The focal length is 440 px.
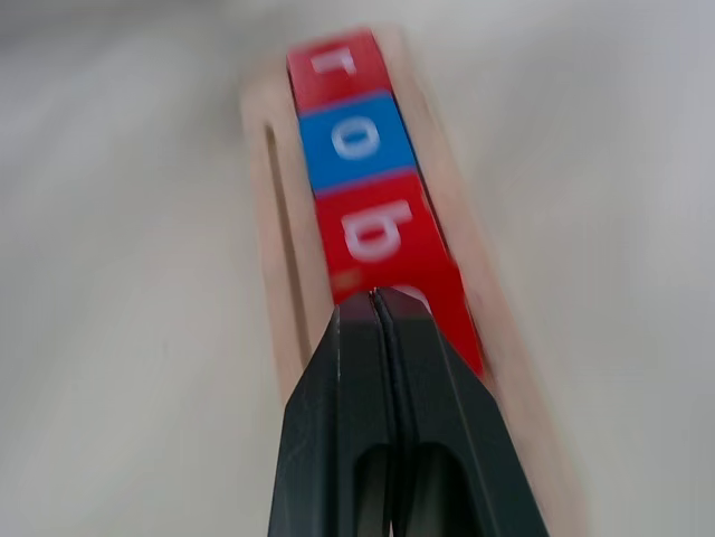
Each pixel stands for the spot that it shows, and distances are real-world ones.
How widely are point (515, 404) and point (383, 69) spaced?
104mm

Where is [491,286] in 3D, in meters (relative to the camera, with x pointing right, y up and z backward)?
(0.036, -0.005, -0.114)

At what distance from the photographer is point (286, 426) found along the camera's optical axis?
63 mm

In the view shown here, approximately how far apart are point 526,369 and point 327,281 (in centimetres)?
5.3

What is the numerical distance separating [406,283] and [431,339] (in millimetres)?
35

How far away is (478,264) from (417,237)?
0.064 ft

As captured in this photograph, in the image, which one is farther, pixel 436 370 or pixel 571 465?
pixel 571 465

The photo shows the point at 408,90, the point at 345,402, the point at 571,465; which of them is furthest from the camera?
the point at 408,90

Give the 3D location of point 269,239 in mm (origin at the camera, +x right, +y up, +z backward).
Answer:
(-23, 8, -127)

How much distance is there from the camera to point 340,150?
12.5 cm

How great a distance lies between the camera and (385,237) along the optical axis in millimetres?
111

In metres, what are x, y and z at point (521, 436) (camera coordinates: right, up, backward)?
(0.037, -0.037, -0.096)

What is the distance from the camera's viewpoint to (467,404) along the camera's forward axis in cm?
6.1

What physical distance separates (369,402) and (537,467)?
0.055 m

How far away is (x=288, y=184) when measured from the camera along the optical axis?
13.1cm

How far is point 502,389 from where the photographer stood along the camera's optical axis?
10.0 cm

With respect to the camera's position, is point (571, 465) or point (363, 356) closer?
point (363, 356)

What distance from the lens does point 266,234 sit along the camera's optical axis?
128 mm

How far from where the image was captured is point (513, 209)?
0.423 ft

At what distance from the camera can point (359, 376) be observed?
6.3 centimetres

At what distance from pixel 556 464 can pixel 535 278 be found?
47mm

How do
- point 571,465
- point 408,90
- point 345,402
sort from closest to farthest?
1. point 345,402
2. point 571,465
3. point 408,90

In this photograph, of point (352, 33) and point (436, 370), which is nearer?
point (436, 370)
